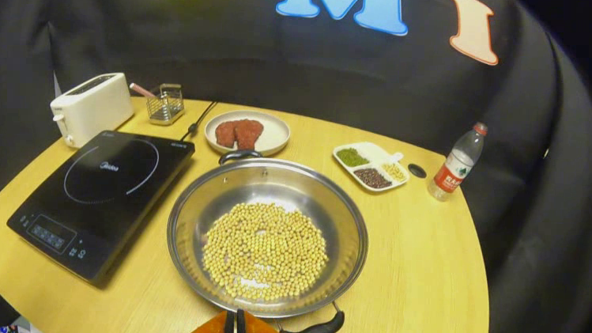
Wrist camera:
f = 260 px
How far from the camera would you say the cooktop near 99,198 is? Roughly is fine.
The depth is 33 centimetres.

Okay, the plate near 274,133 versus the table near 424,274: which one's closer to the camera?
The closer one is the table.

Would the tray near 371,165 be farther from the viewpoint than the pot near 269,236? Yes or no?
Yes.

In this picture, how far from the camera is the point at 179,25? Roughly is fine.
I'd say 61 centimetres.

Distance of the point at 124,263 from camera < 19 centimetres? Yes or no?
No.

